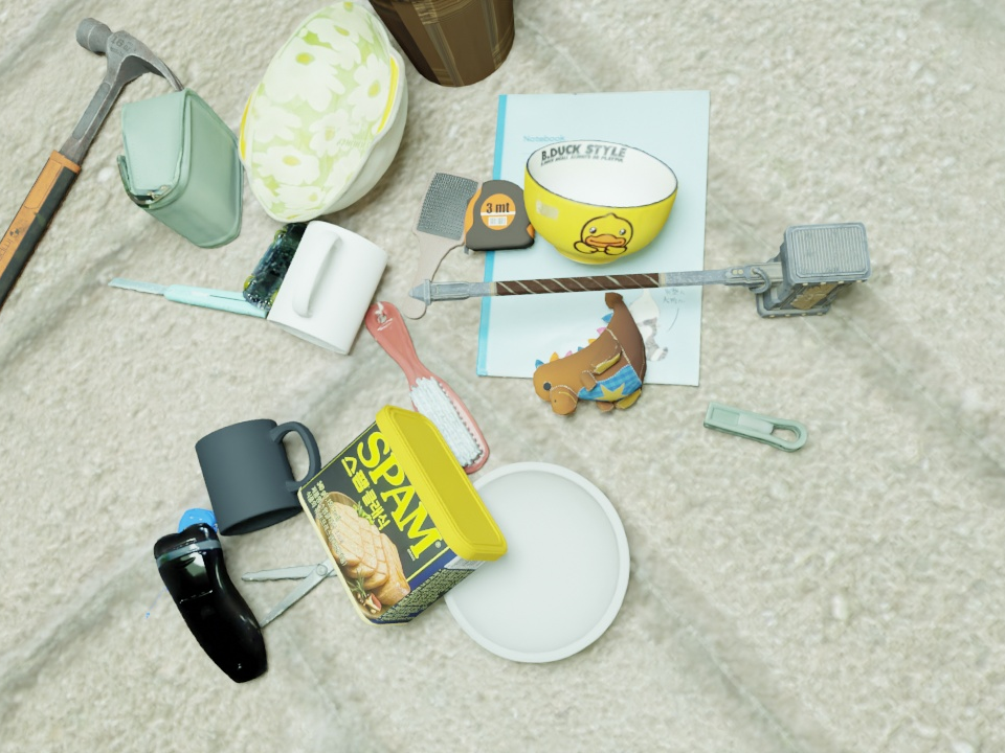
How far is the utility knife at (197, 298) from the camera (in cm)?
87.7
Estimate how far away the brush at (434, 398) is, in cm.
80.1
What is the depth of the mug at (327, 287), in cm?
79.4
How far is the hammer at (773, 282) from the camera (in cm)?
71.9
